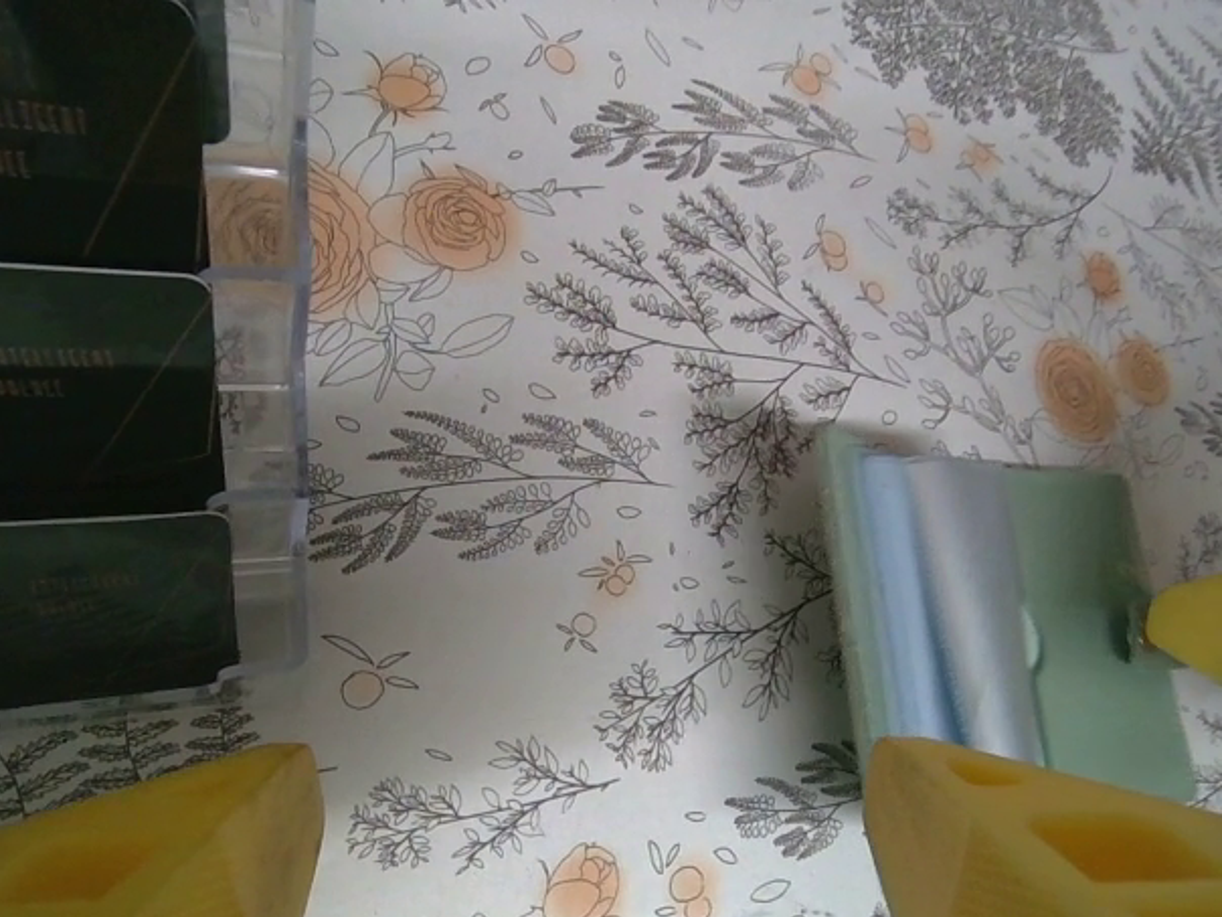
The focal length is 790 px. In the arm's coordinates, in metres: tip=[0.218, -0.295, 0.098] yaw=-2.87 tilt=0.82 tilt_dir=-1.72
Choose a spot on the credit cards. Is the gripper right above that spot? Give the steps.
Credit cards: pixel (59, 385)
Where the gripper would land: (436, 749)
Gap right in the picture: about -0.067 m
Gap up in the picture: about 0.051 m
Picture right, in the arm's axes = (cos(yaw), sin(yaw)) = (cos(-2.87), sin(-2.87)) = (-0.963, -0.268)
Picture up, in the arm's axes = (-sin(yaw), cos(yaw)) = (0.268, -0.963)
Move = gap right * picture right + gap up * picture up = -0.067 * (-0.963, -0.268) + 0.051 * (0.268, -0.963) = (0.078, -0.031) m
Goal = tip + move = (0.218, -0.295) + (0.078, -0.031) = (0.296, -0.326) m
Length of the move = sqrt(0.078^2 + (-0.031)^2) = 0.084 m
Lined up (within 0.02 m)? 0.084 >= 0.02, so no
